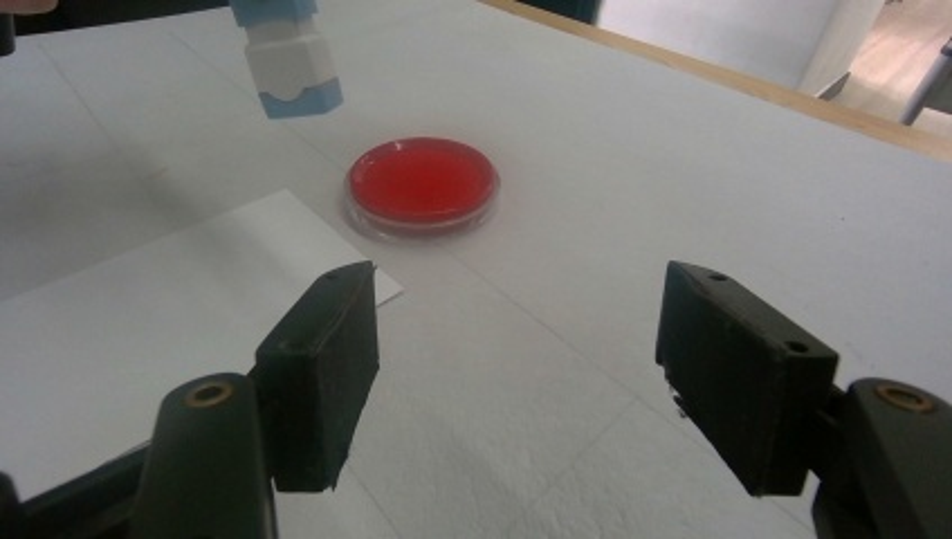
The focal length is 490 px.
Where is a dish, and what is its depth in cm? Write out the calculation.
Pixel: (423, 183)
Opposite edges: (349, 186), (497, 186)
Span in the image = 497 - 349 = 148 px
Real span ≈ 7.5 cm
Depth = focal length × real span / span in the image = 490 × 7.5 / 148 = 24.8 cm
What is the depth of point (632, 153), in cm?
30.5
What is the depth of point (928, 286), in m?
0.225
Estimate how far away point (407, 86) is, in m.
0.368
